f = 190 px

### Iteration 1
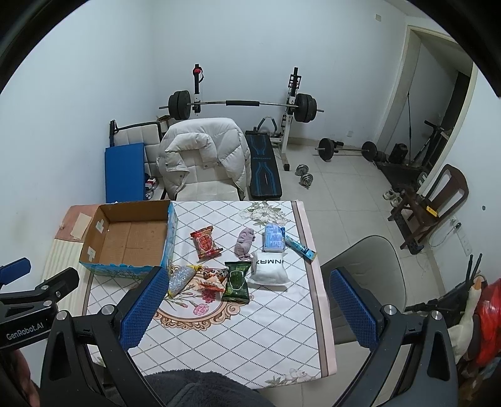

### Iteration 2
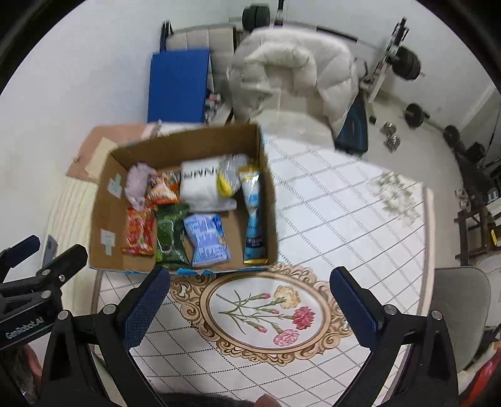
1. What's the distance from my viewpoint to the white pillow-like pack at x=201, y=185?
34.1 cm
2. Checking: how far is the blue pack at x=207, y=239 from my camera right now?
32.6 cm
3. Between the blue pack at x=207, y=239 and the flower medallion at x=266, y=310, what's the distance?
17.3 cm
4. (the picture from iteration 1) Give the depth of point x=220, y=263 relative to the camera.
61.7 cm
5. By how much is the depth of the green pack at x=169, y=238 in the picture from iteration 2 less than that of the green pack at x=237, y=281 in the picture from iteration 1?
22.0 cm
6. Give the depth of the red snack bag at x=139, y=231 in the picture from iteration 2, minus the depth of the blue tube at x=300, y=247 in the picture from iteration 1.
-31.0 cm
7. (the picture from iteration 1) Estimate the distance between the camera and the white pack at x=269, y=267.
55.9 cm
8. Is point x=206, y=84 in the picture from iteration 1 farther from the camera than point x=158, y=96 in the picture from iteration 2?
yep
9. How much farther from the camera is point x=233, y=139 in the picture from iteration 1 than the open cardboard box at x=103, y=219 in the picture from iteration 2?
77.2 cm
